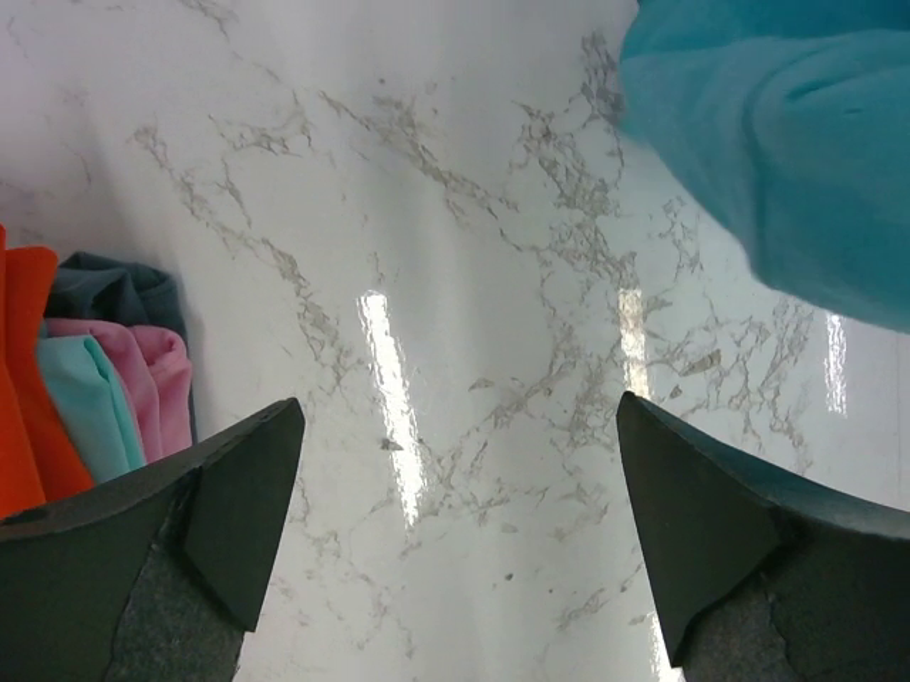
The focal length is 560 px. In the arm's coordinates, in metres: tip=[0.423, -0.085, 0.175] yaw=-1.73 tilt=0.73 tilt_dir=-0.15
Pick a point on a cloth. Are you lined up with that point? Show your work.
Cloth: at (77, 370)
Spot straight below the gripper: (461, 332)
Offset right in the image ≈ -0.163 m
Offset up in the image ≈ -0.005 m
Image right, in the arm's axes = (cos(yaw), sin(yaw)) = (cos(-1.73), sin(-1.73)) = (-0.159, -0.987)
Image up, in the arm's axes = (-sin(yaw), cos(yaw)) = (0.987, -0.159)
Move = offset right × image right + offset up × image up = -0.163 × (-0.159, -0.987) + (-0.005) × (0.987, -0.159) = (0.021, 0.162) m
New position = tip + move = (0.423, -0.085) + (0.021, 0.162) = (0.444, 0.077) m
Length of the move = √(0.021² + 0.162²) = 0.163 m
Lined up (within 0.02 m)? 0.163 ≥ 0.02, so no
